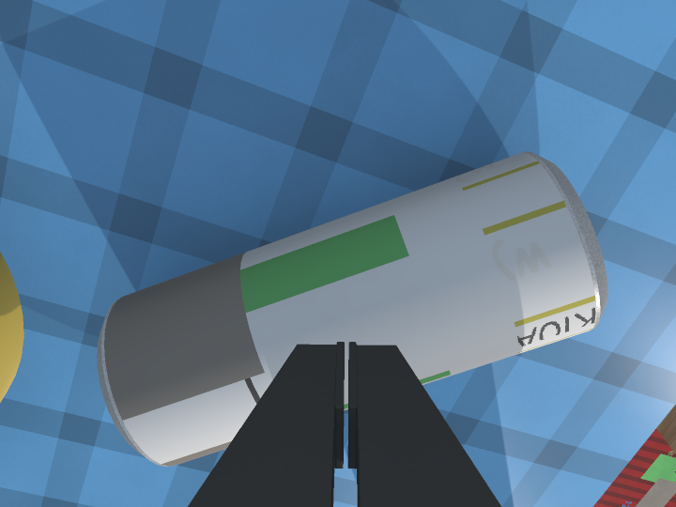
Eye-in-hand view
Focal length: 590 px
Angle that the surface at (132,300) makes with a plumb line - 2 degrees
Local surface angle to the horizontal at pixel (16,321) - 89 degrees
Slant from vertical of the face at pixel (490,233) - 45 degrees
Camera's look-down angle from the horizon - 63 degrees
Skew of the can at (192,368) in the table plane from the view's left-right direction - 20 degrees
